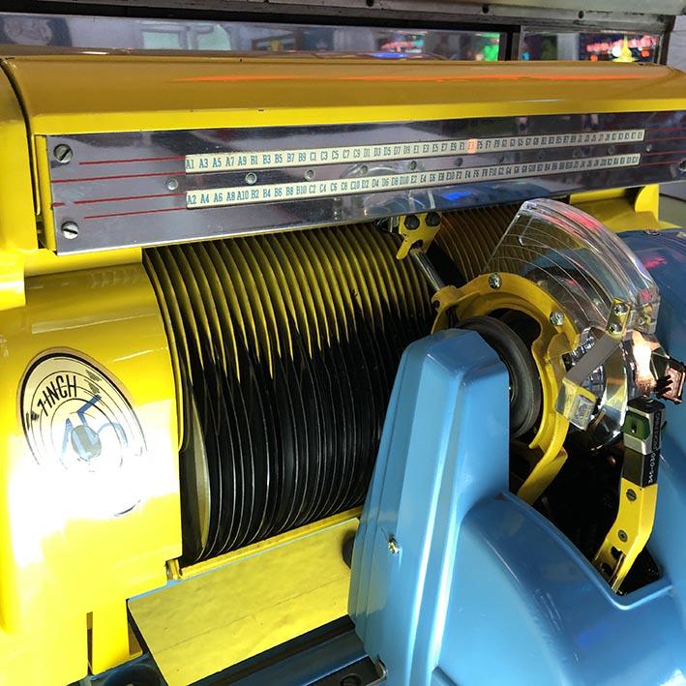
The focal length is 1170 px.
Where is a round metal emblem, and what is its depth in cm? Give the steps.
Location: (82, 430)
Endpoints: (40, 358), (131, 507)
Apparent size = sqrt((131 - 40)**2 + (507 - 358)**2) = 175 px
True size ~ 8.5 cm
Distance from the camera = focal length * true size / apparent size = 1170 * 8.5 / 175 = 56.8 cm
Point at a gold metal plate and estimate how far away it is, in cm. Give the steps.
Location: (247, 605)
Endpoints: (150, 647), (355, 529)
Apparent size = sqrt((355 - 150)**2 + (647 - 529)**2) = 237 px
True size ~ 14.7 cm
Distance from the camera = focal length * true size / apparent size = 1170 * 14.7 / 237 = 72.6 cm
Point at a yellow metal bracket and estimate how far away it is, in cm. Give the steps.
Location: (634, 492)
Endpoints: (614, 589), (651, 400)
Apparent size = sqrt((651 - 614)**2 + (589 - 400)**2) = 193 px
True size ~ 9.5 cm
Distance from the camera = focal length * true size / apparent size = 1170 * 9.5 / 193 = 57.6 cm
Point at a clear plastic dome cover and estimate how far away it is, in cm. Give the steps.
Location: (578, 265)
Endpoints: (510, 224), (657, 313)
Apparent size = sqrt((657 - 510)**2 + (313 - 224)**2) = 172 px
True size ~ 9.0 cm
Distance from the camera = focal length * true size / apparent size = 1170 * 9.0 / 172 = 61.2 cm
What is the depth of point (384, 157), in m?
0.607
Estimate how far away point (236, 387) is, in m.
0.642
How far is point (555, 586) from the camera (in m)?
0.560
